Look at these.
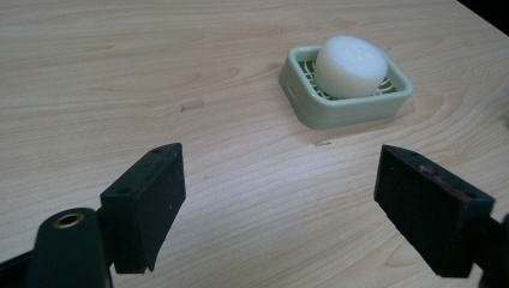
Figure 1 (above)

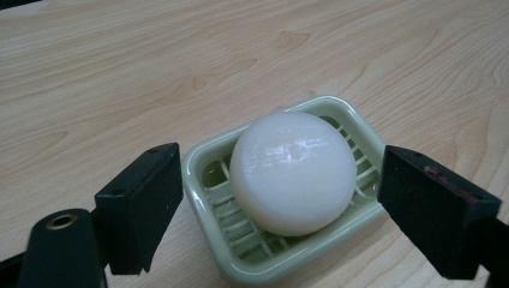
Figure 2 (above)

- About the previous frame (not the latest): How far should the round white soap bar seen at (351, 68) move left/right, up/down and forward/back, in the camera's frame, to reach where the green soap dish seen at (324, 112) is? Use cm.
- 2.3 cm to the left; 3.9 cm down; 0.1 cm forward
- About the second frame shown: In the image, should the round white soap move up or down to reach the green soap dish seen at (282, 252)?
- Down
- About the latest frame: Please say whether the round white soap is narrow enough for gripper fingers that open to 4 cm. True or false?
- False
